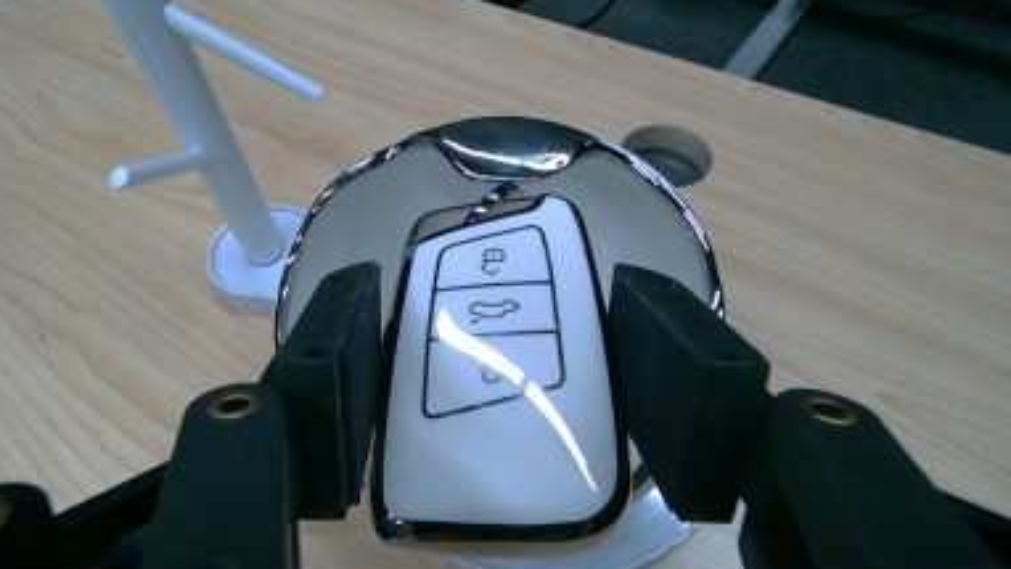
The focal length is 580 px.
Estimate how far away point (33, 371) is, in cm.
27.5
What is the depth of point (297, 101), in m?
0.37
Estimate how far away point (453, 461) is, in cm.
8.5
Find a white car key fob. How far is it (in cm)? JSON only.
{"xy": [501, 451], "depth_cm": 8.5}
